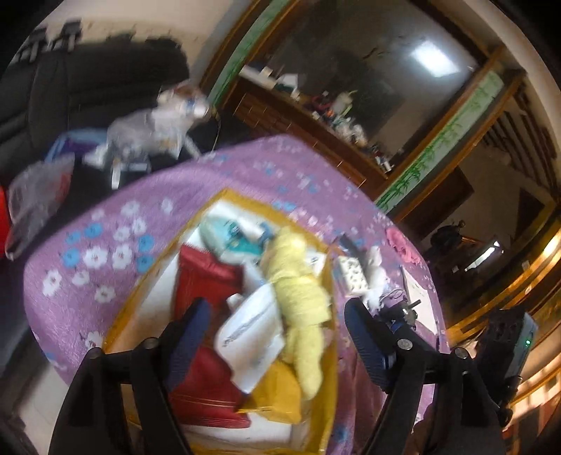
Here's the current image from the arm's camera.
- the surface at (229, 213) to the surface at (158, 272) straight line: 16 centimeters
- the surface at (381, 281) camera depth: 38 centimeters
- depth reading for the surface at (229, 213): 31 centimeters
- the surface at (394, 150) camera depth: 123 centimeters
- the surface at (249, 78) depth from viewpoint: 108 centimeters
